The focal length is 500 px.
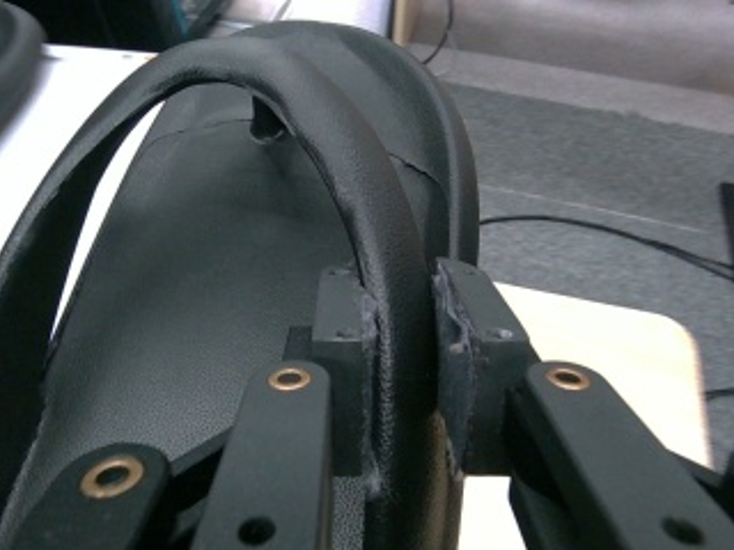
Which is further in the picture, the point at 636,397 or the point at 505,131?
the point at 505,131

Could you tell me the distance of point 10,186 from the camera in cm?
44.4

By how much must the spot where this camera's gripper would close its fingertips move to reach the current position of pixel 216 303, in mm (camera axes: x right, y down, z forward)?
(-53, 2, 40)

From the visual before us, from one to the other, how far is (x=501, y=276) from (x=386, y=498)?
111.4cm

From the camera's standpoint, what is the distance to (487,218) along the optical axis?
1.240 metres

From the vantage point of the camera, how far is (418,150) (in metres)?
0.163

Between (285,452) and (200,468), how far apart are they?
16 mm

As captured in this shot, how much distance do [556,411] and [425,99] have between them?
0.132 metres

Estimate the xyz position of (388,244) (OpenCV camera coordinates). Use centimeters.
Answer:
(0.4, -0.6, 9.0)

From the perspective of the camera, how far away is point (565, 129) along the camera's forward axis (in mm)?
1407

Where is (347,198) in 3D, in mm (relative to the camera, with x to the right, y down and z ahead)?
(-4, -14, 91)

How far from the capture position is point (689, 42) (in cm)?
162.5

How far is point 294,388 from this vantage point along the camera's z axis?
69 mm

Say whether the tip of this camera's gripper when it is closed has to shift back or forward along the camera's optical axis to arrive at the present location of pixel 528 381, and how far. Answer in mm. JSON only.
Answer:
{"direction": "back", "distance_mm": 43}

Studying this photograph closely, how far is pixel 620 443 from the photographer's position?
0.190 ft

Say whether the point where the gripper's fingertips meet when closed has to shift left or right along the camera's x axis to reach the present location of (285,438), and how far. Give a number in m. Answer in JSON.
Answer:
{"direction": "left", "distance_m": 0.017}

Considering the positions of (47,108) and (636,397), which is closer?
(636,397)

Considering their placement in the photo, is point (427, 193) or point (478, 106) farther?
point (478, 106)

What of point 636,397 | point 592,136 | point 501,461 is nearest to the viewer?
point 501,461

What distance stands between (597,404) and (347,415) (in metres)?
0.036

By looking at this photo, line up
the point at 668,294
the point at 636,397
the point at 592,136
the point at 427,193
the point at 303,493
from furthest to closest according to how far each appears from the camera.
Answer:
the point at 592,136, the point at 668,294, the point at 636,397, the point at 427,193, the point at 303,493

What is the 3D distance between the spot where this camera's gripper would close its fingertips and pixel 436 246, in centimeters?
2.8

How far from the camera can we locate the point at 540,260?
1174 millimetres

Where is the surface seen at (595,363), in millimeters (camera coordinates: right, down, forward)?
(162, 63, 356)

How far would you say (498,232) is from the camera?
1.218 metres

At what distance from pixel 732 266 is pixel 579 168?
0.423m
